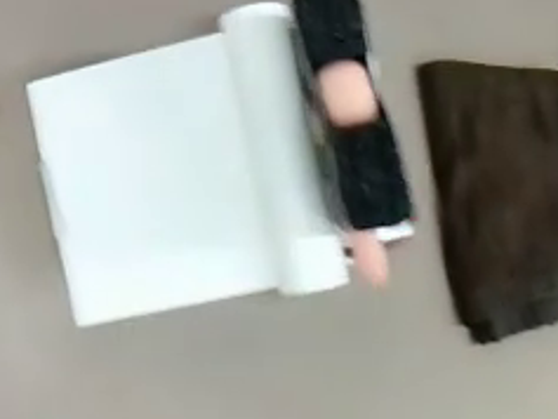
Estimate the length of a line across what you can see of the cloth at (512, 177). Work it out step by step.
Real size ≈ 16.4 cm
Edge pixels: (497, 69), (534, 325)
Size in pixels = √((534 - 497)² + (325 - 69)²) = 259 px
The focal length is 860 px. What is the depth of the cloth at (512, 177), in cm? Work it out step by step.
Depth = focal length × real size / size in pixels = 860 × 16.4 / 259 = 54.5 cm
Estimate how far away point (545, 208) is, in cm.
52.8
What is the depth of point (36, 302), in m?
0.338
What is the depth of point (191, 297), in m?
0.334
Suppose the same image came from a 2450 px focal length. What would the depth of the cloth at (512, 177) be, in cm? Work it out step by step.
Depth = focal length × real size / size in pixels = 2450 × 16.4 / 259 = 155.1 cm
